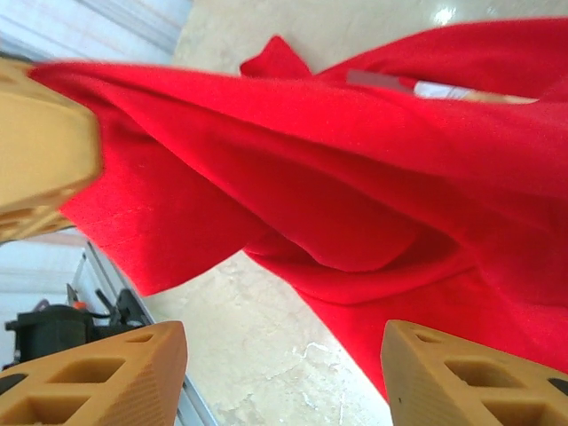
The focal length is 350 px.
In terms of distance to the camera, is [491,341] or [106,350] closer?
[106,350]

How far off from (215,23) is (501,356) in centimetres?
55.7

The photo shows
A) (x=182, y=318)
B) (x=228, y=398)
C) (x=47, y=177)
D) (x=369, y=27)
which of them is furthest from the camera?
(x=182, y=318)

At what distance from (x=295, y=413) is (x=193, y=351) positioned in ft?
0.517

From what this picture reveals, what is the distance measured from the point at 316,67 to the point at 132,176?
30.4 centimetres

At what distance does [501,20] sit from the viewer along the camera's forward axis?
0.772 ft

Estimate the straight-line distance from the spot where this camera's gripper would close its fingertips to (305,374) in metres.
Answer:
0.225

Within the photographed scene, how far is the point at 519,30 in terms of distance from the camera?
0.226 metres

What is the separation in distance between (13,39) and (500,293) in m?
0.676

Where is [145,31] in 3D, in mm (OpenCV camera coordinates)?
(-241, -316, 611)

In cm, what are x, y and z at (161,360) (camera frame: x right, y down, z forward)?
(-2.7, 3.4, 7.8)

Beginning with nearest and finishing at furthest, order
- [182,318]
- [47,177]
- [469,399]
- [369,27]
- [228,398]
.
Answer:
[469,399], [47,177], [369,27], [228,398], [182,318]

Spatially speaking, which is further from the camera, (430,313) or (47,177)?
(430,313)

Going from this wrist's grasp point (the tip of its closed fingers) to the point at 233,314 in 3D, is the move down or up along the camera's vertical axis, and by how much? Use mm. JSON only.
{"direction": "down", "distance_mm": 75}

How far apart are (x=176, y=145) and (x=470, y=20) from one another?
0.867 ft

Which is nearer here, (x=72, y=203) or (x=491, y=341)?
(x=72, y=203)

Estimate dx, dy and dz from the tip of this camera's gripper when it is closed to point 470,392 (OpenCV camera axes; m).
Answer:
(0.032, -0.003, -0.034)

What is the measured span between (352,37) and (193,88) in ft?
0.950

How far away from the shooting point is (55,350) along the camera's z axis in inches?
14.54

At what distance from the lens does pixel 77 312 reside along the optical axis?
0.411 m

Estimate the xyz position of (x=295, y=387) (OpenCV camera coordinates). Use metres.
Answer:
(0.012, 0.151, 0.297)

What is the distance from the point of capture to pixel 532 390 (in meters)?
0.060

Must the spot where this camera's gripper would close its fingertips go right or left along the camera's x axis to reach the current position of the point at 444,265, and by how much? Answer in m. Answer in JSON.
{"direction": "right", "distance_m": 0.093}

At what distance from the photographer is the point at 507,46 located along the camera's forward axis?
228 millimetres

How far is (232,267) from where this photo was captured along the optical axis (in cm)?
38.2

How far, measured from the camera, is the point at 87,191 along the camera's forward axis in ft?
0.292

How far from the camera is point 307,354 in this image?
0.296 metres
